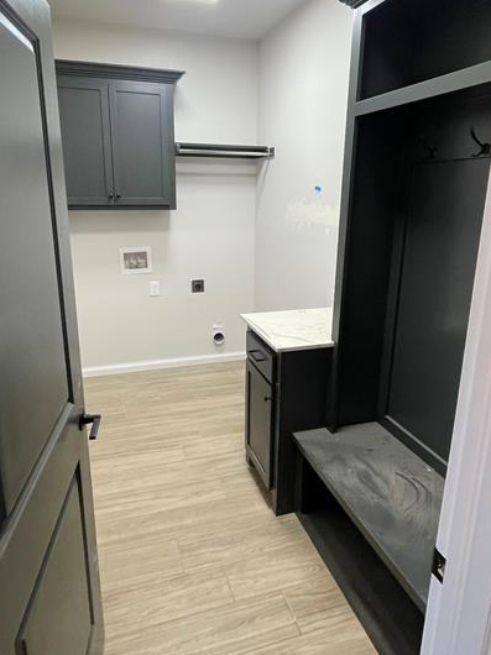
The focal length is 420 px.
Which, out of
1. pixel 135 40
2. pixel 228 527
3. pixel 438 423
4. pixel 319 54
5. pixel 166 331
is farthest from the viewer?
pixel 166 331

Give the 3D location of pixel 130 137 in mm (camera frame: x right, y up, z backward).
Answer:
(-894, 1484, -3207)

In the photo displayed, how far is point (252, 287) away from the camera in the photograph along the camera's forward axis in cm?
414

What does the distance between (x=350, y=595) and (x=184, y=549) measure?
0.76 metres

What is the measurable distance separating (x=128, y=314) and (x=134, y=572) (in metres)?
2.35

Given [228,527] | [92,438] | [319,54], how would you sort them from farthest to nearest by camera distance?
[319,54] → [228,527] → [92,438]

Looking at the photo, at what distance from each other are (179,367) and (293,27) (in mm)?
2962

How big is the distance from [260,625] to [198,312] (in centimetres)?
276

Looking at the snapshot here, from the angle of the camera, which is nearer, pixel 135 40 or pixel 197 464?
pixel 197 464

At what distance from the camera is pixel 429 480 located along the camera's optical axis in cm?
174

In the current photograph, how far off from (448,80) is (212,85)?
280 cm

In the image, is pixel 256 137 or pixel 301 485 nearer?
pixel 301 485

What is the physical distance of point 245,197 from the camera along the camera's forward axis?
3878 mm

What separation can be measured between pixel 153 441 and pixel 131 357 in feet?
4.19

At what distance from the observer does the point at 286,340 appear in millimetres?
2042

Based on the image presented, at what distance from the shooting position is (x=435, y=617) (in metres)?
0.90

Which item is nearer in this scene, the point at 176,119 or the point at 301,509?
the point at 301,509

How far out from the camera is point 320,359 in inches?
80.0

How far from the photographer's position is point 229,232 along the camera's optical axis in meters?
3.94

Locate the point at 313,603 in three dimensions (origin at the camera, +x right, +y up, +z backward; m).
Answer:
(0.28, -1.12, -1.78)

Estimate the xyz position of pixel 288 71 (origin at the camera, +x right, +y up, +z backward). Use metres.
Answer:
(0.32, 1.92, -3.04)

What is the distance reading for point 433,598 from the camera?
91 cm

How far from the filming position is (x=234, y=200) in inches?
152
